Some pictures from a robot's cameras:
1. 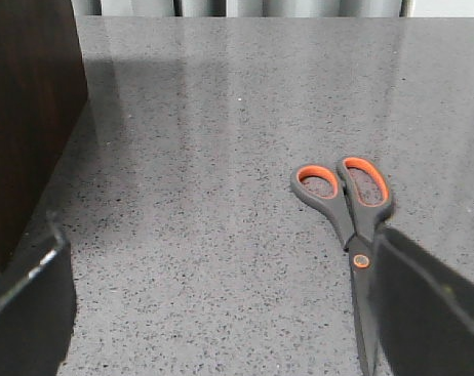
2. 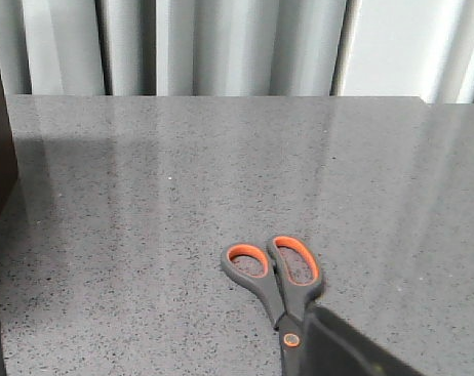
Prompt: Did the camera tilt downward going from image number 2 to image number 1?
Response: Yes.

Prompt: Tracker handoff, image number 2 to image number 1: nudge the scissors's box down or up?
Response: Up.

